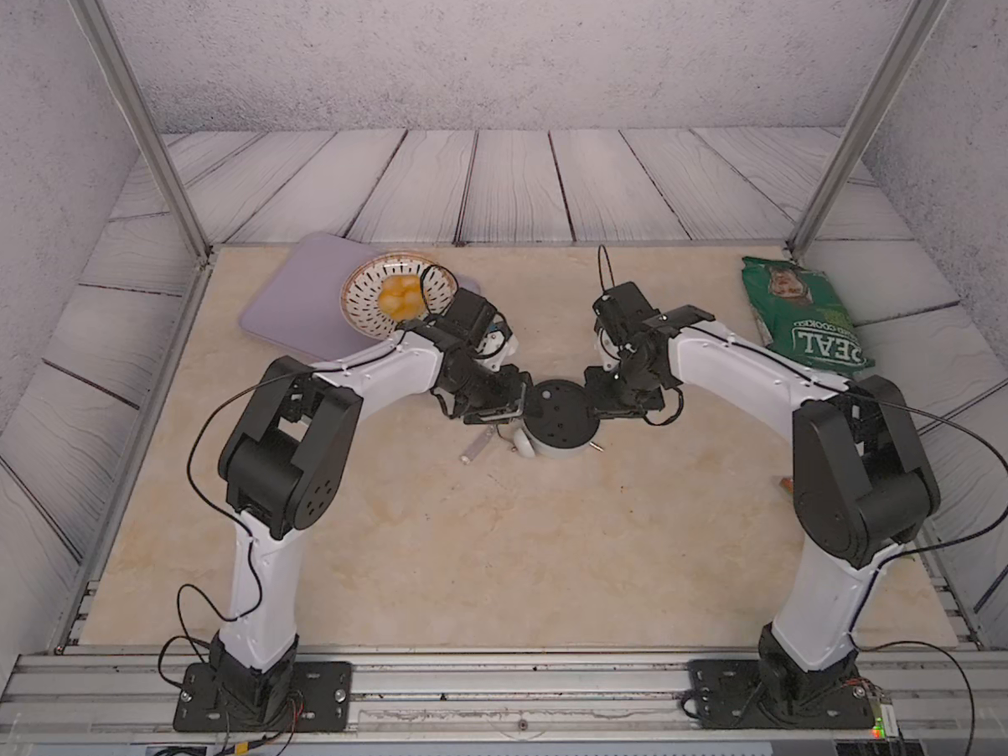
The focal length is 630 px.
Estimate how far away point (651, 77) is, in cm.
100.4
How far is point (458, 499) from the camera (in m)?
0.909
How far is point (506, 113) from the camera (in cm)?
105.4
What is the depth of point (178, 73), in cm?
99.6
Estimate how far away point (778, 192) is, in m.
1.184
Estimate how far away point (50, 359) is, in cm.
82.7
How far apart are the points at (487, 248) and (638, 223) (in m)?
0.298
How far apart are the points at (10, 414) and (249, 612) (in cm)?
40.2
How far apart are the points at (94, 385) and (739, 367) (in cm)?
86.8
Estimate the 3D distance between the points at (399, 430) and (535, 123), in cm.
55.2
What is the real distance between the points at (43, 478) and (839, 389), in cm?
91.1
